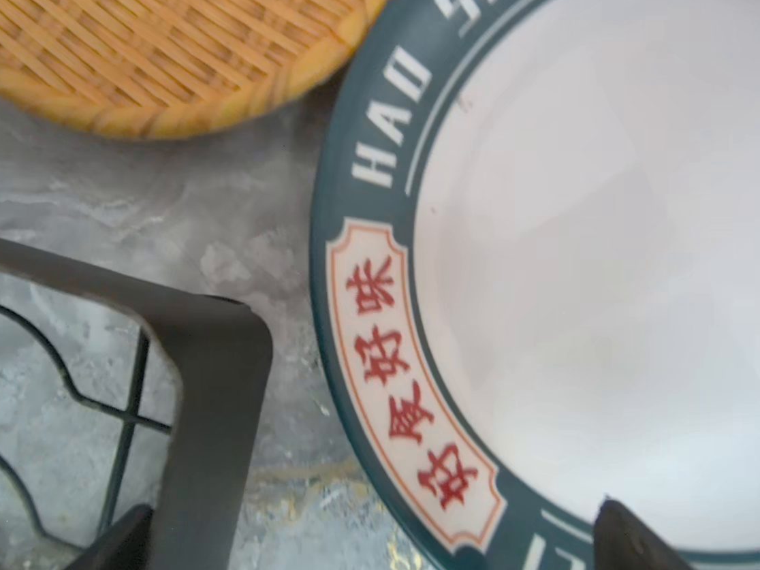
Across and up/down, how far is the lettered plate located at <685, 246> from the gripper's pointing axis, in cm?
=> right by 9.1 cm, then up by 3.4 cm
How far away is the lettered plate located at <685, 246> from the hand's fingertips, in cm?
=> 11.3 cm
